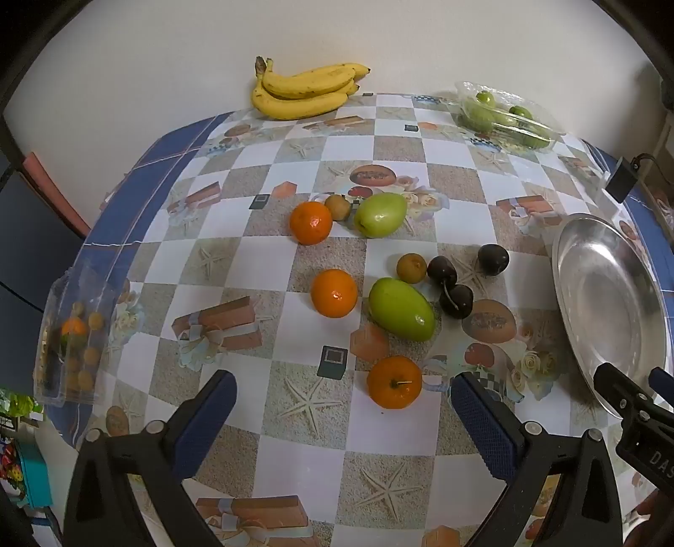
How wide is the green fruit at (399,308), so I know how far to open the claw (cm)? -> approximately 3.5 cm
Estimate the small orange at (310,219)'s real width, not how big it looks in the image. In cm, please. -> approximately 3.8 cm
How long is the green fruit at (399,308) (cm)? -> approximately 5.3 cm
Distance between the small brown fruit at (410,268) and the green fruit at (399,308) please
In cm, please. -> approximately 4.2 cm
